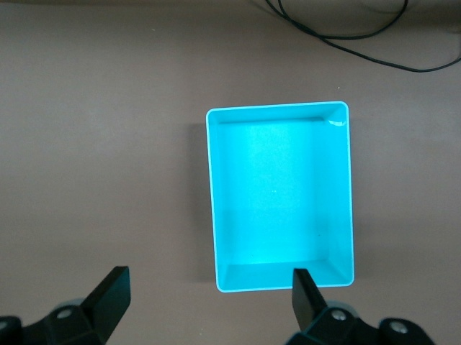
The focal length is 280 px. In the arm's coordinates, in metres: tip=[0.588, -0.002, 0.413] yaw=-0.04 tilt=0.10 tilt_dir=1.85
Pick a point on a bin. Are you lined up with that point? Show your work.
Bin: pixel (281, 195)
Where the gripper would land: (231, 198)
Gap right in the picture ≈ 0.102 m
Gap up in the picture ≈ 0.006 m
Picture right, in the arm's axes = (cos(yaw), sin(yaw)) = (cos(-0.04), sin(-0.04)) = (0.999, -0.040)
Picture up, in the arm's axes = (-sin(yaw), cos(yaw)) = (0.040, 0.999)
Move = gap right × picture right + gap up × picture up = 0.102 × (0.999, -0.040) + 0.006 × (0.040, 0.999) = (0.102, 0.002) m
Goal = tip + move = (0.588, -0.002) + (0.102, 0.002) = (0.690, 0.000) m
Distance to move = √(0.102² + 0.002²) = 0.102 m
Lined up (within 0.02 m)? 0.102 ≥ 0.02, so no
